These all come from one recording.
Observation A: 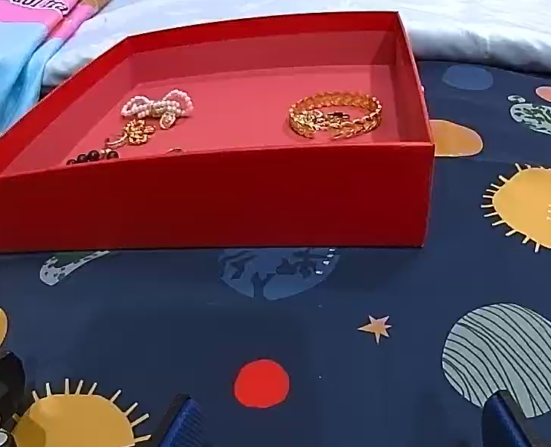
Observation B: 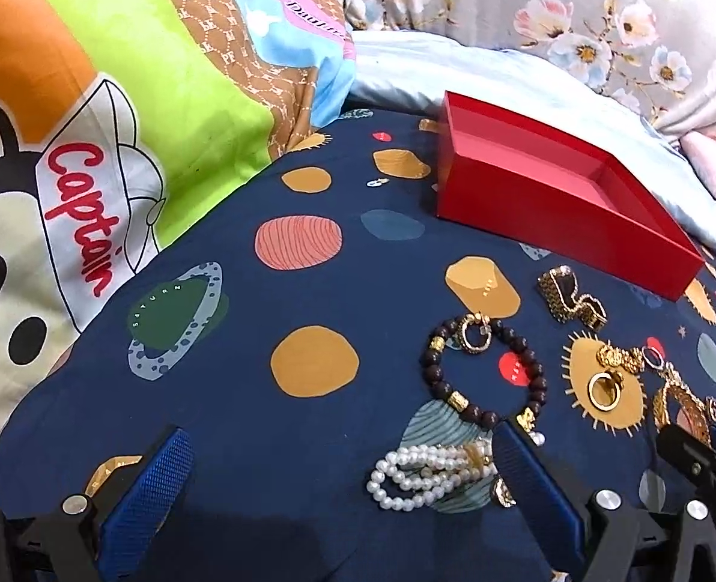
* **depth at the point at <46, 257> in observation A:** 0.223 metres.
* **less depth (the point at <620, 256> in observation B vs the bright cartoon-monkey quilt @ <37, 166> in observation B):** The bright cartoon-monkey quilt @ <37, 166> in observation B.
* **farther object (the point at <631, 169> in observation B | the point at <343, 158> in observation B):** The point at <631, 169> in observation B.
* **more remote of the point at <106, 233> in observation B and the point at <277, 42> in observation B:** The point at <277, 42> in observation B.
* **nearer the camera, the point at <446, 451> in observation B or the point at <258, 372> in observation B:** The point at <446, 451> in observation B.
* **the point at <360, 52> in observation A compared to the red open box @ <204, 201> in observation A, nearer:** The red open box @ <204, 201> in observation A.
